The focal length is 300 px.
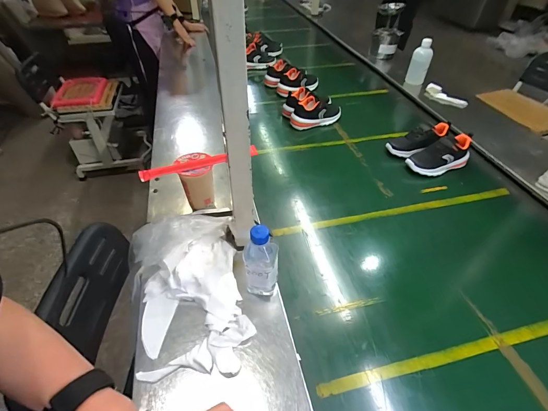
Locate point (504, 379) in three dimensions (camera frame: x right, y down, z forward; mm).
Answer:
(395, 299, 519)

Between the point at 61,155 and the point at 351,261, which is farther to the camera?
the point at 61,155

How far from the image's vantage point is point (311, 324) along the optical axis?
1.907 ft

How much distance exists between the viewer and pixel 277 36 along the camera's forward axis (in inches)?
70.65

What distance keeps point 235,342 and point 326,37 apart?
186.5cm

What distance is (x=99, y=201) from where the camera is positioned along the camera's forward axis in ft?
5.986

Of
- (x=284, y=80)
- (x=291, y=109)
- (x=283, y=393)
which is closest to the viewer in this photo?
(x=283, y=393)

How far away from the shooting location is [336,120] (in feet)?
3.620

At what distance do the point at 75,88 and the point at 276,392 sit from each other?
1946mm

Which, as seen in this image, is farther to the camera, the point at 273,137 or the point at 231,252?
the point at 273,137

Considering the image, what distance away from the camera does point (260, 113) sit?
1124 mm

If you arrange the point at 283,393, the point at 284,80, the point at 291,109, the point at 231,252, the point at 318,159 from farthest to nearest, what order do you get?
the point at 284,80 → the point at 291,109 → the point at 318,159 → the point at 231,252 → the point at 283,393

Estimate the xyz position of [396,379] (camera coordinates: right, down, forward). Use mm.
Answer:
(206, 292, 510)

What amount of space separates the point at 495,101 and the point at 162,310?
5.233 feet

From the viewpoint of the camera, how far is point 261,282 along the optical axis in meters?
0.554

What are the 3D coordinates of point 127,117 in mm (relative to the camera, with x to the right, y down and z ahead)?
(-1061, -639, 2193)

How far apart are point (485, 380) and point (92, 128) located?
194.4cm

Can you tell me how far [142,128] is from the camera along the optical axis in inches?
86.16

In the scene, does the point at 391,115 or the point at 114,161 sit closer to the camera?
the point at 391,115

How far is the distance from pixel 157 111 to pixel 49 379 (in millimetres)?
960

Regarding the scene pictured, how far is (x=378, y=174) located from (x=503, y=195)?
0.337 meters

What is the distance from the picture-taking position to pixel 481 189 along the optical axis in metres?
0.848

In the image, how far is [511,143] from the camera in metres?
0.968
